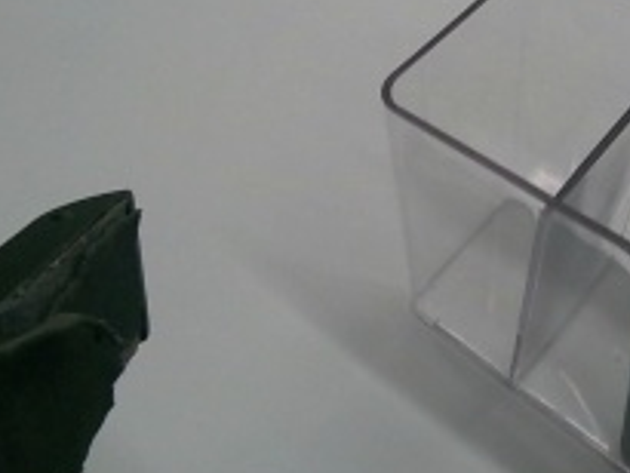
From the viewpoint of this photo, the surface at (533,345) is 170 mm away.
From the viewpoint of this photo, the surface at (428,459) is 197 mm away.
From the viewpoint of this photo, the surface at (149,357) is 231 mm away.
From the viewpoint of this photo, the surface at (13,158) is 292 mm away.
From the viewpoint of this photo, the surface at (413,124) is 131 mm away.
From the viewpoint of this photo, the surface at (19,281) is 71 mm away.
